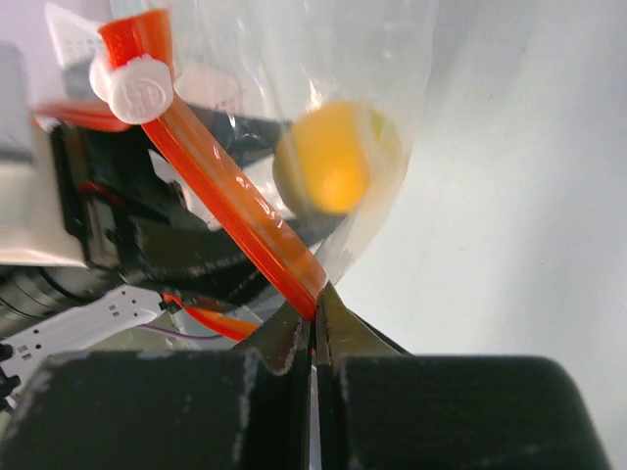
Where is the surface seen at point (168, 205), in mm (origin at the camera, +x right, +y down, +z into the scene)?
(-79, -17, 201)

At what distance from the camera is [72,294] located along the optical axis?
0.18m

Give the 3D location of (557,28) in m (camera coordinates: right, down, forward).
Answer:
(0.139, -0.121, 0.219)

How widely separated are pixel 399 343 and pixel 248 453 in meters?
0.43

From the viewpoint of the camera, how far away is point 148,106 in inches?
4.16

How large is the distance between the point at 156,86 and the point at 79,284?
121 millimetres

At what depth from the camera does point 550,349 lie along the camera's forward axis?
309mm

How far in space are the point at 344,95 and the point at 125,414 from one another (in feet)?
1.11

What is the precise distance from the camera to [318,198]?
204 mm

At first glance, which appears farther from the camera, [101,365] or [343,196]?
[343,196]

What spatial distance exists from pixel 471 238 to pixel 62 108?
28.9 cm

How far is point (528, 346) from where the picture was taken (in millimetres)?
322

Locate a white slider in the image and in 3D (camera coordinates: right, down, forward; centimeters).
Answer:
[137, 88], at (-4.9, -4.0, 10.2)

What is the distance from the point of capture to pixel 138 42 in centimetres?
9.8

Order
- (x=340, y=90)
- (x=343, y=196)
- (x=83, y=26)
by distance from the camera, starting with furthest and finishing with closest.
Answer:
(x=83, y=26)
(x=340, y=90)
(x=343, y=196)

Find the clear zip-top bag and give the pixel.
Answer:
[294,78]

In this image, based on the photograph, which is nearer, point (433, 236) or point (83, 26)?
point (433, 236)

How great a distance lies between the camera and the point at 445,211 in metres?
0.33

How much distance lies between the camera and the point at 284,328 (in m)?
0.09
